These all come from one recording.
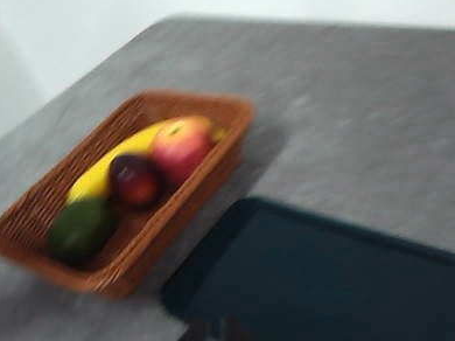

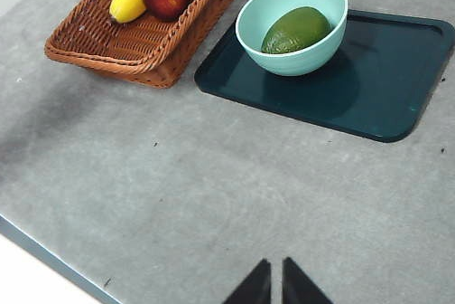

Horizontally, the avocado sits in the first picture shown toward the left.
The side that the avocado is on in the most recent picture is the right.
